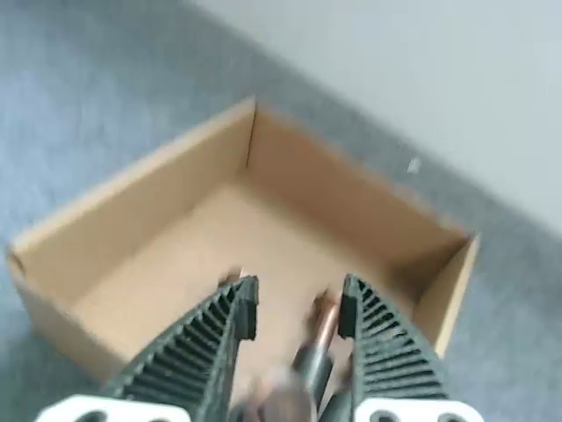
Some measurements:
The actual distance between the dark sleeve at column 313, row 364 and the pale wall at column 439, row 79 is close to 25.2 cm.
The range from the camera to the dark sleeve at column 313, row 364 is 17.5 cm.
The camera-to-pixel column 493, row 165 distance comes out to 32.8 cm.
